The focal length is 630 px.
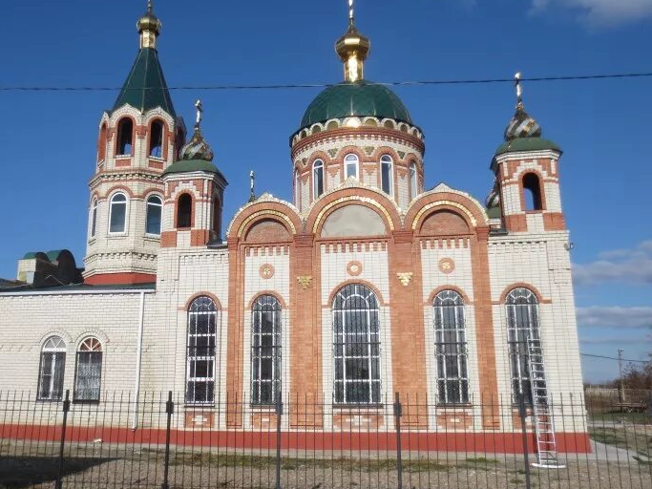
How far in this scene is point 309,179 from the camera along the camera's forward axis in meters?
27.1

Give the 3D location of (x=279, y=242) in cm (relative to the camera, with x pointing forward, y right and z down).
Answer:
(2191, -163, -9)

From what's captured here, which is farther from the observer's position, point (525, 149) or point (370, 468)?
point (525, 149)

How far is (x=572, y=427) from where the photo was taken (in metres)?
19.7

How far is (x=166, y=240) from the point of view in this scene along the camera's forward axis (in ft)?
74.1

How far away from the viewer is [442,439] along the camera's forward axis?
19745 mm

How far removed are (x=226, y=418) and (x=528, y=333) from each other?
997 centimetres

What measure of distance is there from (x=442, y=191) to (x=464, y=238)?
1723 mm

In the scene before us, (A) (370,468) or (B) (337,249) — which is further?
(B) (337,249)

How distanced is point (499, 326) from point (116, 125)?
18.0 m

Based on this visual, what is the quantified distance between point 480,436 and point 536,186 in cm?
867

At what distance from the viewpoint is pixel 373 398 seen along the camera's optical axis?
2050cm

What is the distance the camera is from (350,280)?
21.4 m

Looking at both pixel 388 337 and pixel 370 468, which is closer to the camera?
pixel 370 468

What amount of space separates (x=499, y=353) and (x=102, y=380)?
13314 mm

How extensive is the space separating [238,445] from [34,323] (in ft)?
29.2

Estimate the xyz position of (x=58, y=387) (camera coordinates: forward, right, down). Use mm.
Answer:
(22335, -9491, 5056)

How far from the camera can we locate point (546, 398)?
64.9 feet

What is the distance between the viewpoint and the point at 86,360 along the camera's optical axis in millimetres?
22302

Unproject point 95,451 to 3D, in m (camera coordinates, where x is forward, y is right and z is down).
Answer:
(19.12, -6.94, 6.21)

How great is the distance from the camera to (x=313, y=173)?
27035 millimetres
